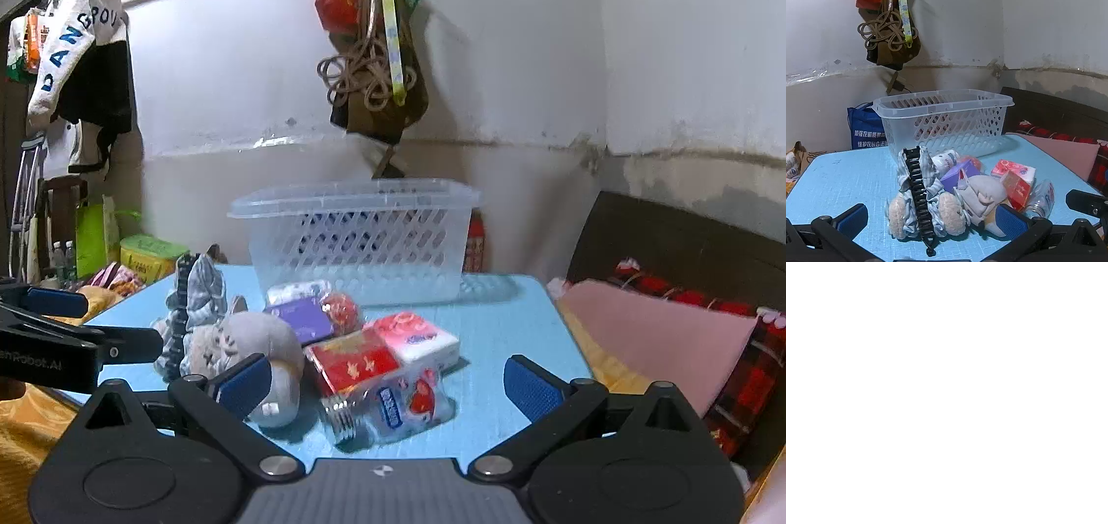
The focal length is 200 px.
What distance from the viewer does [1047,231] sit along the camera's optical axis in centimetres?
7.5

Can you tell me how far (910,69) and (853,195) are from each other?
1.030 meters

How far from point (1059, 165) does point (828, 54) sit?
3.931 feet

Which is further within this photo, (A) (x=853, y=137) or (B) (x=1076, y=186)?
(A) (x=853, y=137)

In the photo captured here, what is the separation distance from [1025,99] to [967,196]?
48.71 inches

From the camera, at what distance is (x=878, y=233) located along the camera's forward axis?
21.9cm

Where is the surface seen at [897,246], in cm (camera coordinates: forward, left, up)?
(20.2, 5.8, -13.6)

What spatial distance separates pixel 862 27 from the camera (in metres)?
0.839

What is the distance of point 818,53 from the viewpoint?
90.5cm

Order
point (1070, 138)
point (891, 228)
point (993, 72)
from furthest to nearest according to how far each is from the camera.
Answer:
point (993, 72) > point (1070, 138) > point (891, 228)

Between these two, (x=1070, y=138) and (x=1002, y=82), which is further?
(x=1002, y=82)

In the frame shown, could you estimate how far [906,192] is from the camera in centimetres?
21.1

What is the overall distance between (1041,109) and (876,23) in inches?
42.03

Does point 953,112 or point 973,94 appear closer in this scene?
point 953,112

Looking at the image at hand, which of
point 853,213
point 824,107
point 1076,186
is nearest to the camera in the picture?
point 853,213

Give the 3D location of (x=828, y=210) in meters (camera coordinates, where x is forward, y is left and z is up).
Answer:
(0.252, 0.187, -0.120)

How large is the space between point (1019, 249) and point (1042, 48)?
54.98 inches

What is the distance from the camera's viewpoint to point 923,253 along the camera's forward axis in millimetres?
193

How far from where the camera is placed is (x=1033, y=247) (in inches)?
2.53

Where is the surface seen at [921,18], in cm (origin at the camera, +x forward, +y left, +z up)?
(114.1, 14.6, 74.5)

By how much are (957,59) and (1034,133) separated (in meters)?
0.715

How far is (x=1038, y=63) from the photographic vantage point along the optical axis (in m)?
1.202

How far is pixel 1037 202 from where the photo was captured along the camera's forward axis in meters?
0.232
